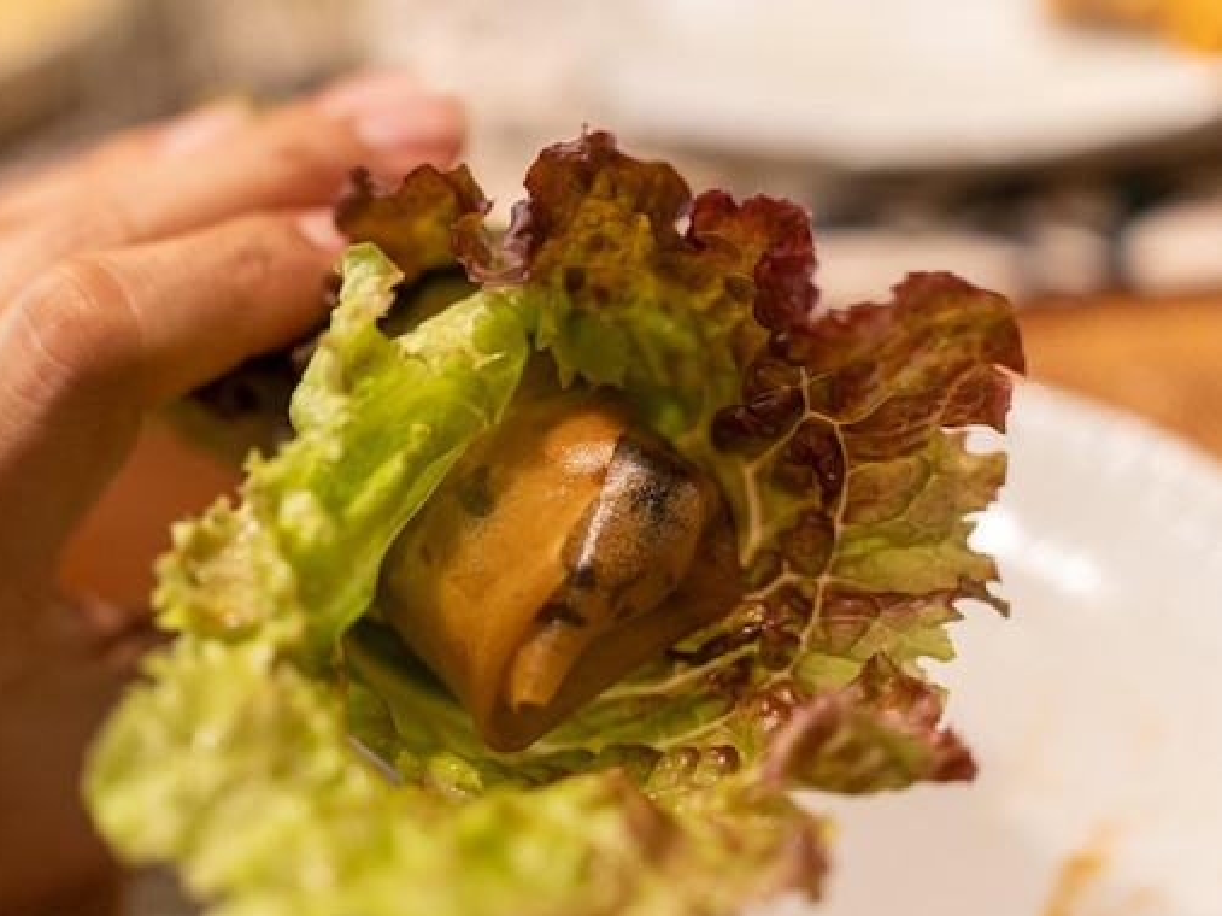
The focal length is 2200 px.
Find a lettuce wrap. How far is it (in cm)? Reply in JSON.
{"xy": [685, 712], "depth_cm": 28.5}
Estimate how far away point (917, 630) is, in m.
0.278
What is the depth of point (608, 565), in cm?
27.3
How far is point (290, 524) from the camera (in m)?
0.260
